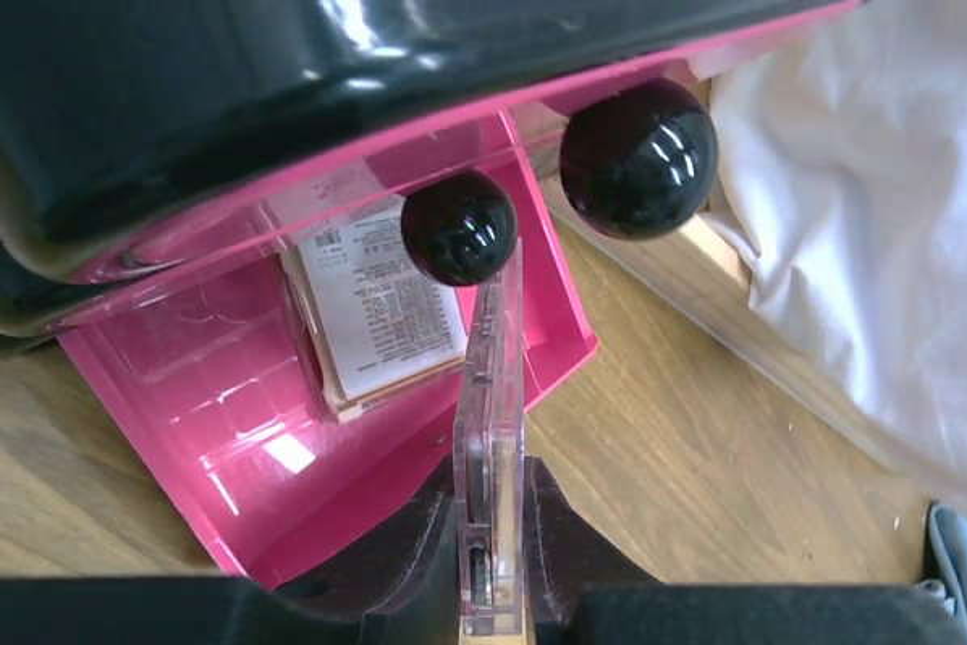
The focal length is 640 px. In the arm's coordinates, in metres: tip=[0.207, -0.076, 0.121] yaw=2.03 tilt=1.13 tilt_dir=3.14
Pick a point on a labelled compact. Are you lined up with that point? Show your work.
Labelled compact: pixel (380, 316)
Going straight down, the gripper lands at: (309, 463)
Error right in the image ~ 0.019 m
Error up in the image ~ 0.053 m
Image right, in the arm's axes = (cos(yaw), sin(yaw)) = (cos(2.03), sin(2.03)) = (-0.443, 0.896)
Image up, in the arm's axes = (-sin(yaw), cos(yaw)) = (-0.896, -0.443)
Move = error right * image right + error up * image up = 0.019 * (-0.443, 0.896) + 0.053 * (-0.896, -0.443) = (-0.056, -0.006) m
Goal = tip + move = (0.207, -0.076) + (-0.056, -0.006) = (0.151, -0.082) m
Distance to move = sqrt((-0.056)**2 + (-0.006)**2) = 0.056 m
Lined up (within 0.02 m)? 0.056 >= 0.02, so no
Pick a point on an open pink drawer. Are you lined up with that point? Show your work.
Open pink drawer: pixel (243, 404)
Going straight down, the gripper lands at: (309, 463)
Error right in the image ~ -0.023 m
Error up in the image ~ 0.020 m
Image right, in the arm's axes = (cos(yaw), sin(yaw)) = (cos(2.03), sin(2.03)) = (-0.443, 0.896)
Image up, in the arm's axes = (-sin(yaw), cos(yaw)) = (-0.896, -0.443)
Move = error right * image right + error up * image up = -0.023 * (-0.443, 0.896) + 0.020 * (-0.896, -0.443) = (-0.008, -0.029) m
Goal = tip + move = (0.207, -0.076) + (-0.008, -0.029) = (0.199, -0.105) m
Distance to move = sqrt((-0.008)**2 + (-0.029)**2) = 0.030 m
Lined up (within 0.02 m)? 0.030 >= 0.02, so no
